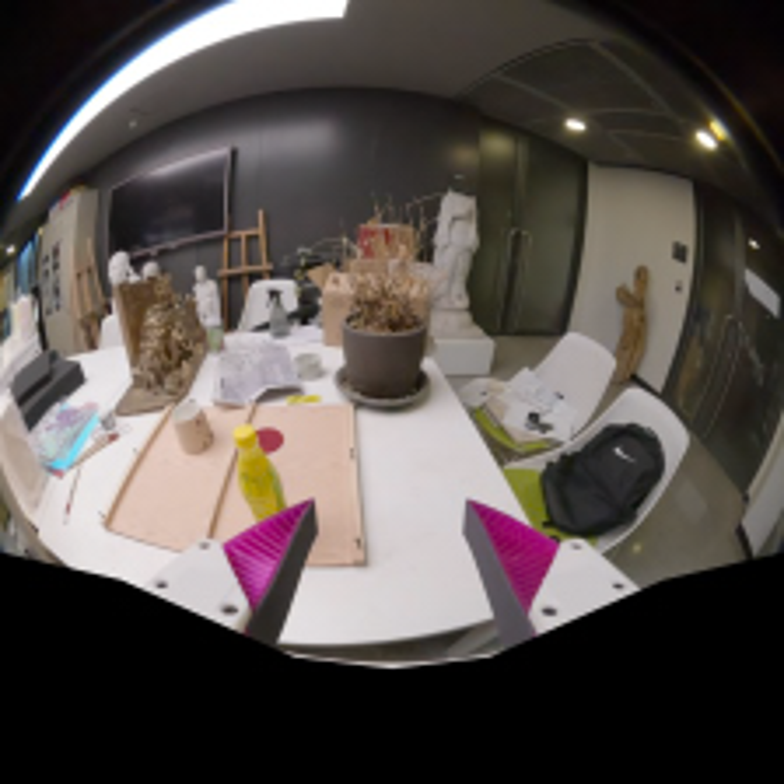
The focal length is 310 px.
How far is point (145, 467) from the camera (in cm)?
53.3
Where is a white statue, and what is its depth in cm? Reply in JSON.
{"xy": [456, 246], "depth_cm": 225.4}
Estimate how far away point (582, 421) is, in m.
1.190
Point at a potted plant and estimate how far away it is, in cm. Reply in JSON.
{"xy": [386, 341], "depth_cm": 73.0}
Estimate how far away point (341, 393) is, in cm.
87.3
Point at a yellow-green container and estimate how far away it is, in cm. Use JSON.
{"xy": [257, 474], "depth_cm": 36.5}
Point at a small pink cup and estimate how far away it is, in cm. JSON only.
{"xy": [197, 428], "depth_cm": 59.0}
